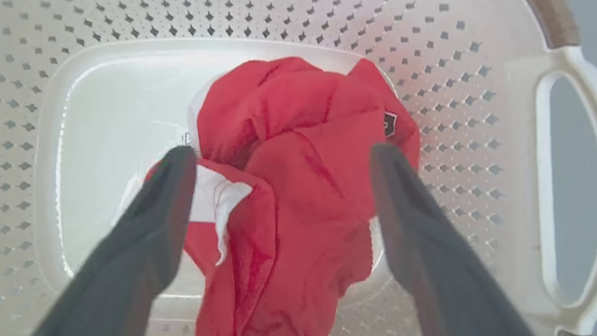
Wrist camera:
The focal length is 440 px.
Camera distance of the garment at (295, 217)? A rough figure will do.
26 cm

